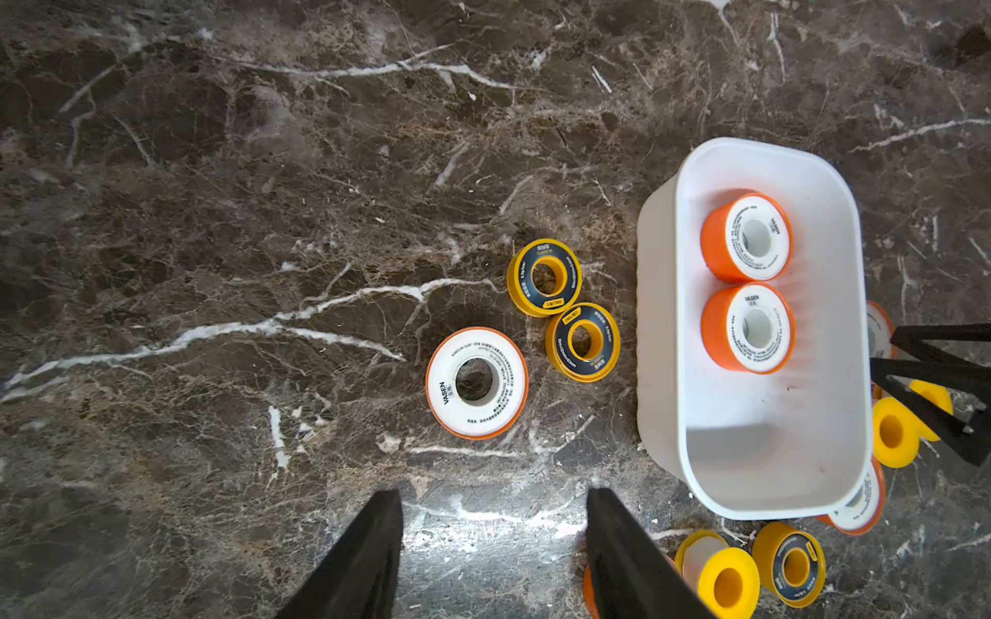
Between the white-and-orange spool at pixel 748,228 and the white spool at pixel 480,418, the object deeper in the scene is the white-and-orange spool.
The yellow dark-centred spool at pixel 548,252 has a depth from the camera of 10 inches.
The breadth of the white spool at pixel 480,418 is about 3 inches.
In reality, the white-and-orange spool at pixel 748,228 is 3 inches wide.
